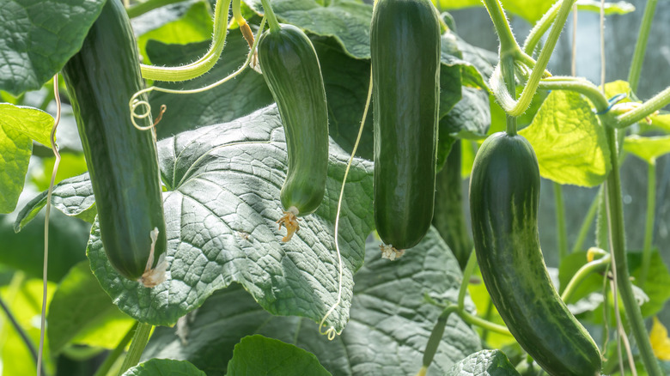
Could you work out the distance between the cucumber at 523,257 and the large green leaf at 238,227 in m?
0.192 metres
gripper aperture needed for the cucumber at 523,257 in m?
0.037 metres
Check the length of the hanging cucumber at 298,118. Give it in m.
0.132 metres
